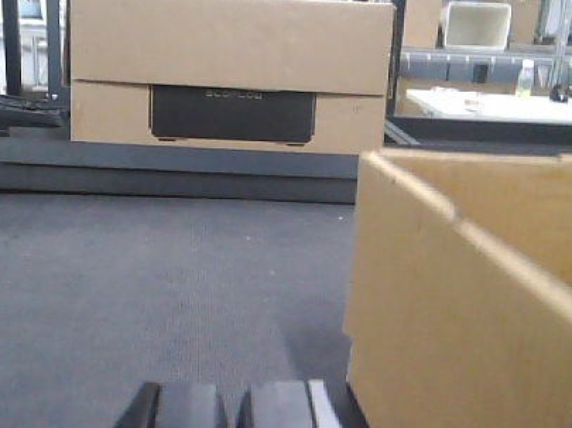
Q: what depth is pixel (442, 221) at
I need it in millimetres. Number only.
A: 369
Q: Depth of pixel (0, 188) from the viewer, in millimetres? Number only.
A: 1005
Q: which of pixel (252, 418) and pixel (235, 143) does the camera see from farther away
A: pixel (235, 143)
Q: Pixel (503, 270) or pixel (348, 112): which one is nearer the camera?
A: pixel (503, 270)
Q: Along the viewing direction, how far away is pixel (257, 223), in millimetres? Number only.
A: 942
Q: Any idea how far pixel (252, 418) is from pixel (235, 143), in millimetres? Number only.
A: 946
